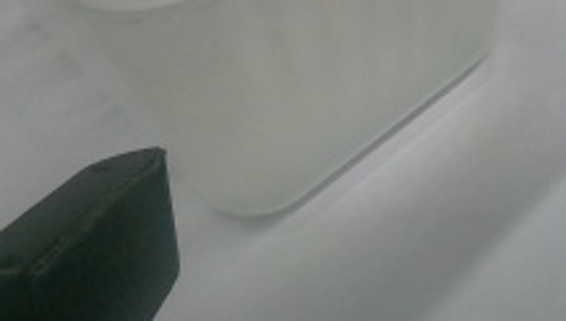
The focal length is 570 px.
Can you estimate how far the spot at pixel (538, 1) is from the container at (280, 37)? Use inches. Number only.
5.9
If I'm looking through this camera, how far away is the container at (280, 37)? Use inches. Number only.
5.6
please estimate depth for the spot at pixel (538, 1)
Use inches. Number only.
9.2
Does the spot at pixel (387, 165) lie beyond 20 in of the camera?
No
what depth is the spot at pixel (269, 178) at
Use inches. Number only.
6.9
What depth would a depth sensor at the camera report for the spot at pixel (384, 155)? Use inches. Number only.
7.8
